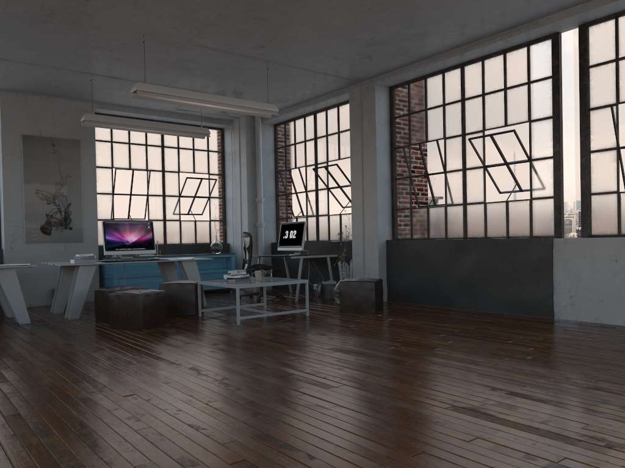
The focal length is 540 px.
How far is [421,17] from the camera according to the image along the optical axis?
18.8 feet

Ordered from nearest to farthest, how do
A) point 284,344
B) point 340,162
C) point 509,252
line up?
point 284,344, point 509,252, point 340,162

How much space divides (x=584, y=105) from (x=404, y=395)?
425 centimetres

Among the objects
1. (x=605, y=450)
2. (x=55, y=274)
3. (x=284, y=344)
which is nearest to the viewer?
(x=605, y=450)

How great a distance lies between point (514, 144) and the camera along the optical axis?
626 cm

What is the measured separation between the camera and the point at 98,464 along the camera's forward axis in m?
2.27

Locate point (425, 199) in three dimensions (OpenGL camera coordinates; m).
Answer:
(1.61, 0.71, -7.70)

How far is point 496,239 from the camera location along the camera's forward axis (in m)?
6.50

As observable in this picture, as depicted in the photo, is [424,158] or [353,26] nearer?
[353,26]

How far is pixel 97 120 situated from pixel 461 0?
488cm

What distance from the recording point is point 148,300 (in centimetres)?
592

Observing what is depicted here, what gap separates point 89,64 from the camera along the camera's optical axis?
23.0ft

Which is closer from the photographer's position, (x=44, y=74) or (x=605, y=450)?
(x=605, y=450)

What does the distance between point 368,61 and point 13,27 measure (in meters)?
4.15

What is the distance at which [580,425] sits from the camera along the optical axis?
2.63 meters

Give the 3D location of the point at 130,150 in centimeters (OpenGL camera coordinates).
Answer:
(-321, 173, -953)

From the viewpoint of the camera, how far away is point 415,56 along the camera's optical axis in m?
6.97

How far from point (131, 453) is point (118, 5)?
4506 millimetres

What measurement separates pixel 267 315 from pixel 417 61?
3885 mm

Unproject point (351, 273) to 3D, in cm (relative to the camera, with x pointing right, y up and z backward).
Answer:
(60, -37, -833)

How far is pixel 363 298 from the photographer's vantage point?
6762mm

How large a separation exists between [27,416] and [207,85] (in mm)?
6106

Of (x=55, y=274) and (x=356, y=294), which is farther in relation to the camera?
(x=55, y=274)
